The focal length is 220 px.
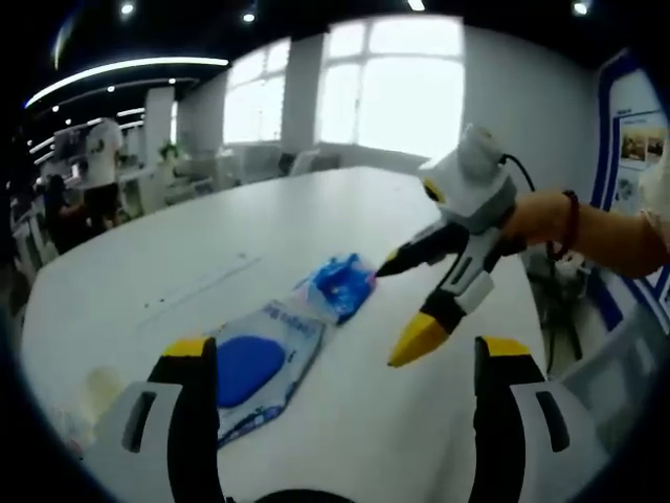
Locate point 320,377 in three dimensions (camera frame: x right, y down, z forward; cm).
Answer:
(-2.6, 14.9, 21.9)

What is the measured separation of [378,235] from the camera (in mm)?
583

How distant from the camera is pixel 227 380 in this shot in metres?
0.181

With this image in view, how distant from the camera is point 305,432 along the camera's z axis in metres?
0.156

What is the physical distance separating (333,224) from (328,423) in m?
0.510

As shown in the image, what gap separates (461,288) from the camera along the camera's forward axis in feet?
0.486

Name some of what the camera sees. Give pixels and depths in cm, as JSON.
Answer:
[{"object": "crinkled blue packet", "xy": [340, 285], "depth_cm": 35.1}]

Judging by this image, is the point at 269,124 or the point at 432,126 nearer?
the point at 432,126

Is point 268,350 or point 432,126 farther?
point 432,126

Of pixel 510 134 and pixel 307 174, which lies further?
pixel 510 134

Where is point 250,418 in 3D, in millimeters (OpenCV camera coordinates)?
(-91, 169, 154)

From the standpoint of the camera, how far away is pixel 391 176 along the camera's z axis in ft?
5.098

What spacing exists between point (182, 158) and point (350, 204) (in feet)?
9.051

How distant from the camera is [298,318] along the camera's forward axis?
0.273 metres

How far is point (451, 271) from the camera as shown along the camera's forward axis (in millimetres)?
169

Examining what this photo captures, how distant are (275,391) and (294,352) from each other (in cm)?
5.5

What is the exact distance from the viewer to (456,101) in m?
1.635

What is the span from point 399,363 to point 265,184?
104.4 centimetres
